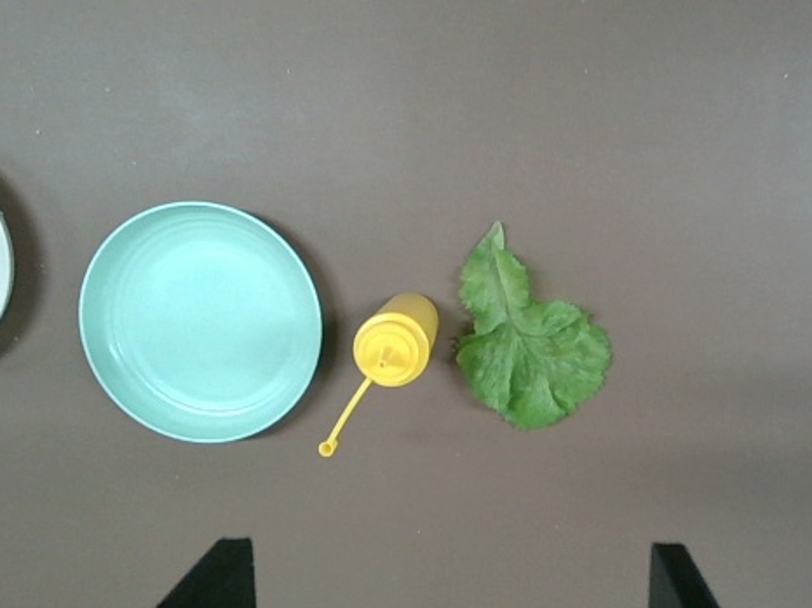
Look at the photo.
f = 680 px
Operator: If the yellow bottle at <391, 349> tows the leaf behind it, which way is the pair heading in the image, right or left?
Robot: left
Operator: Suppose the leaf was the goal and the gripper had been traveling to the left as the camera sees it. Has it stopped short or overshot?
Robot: overshot
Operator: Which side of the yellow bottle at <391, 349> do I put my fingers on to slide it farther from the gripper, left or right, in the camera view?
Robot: right
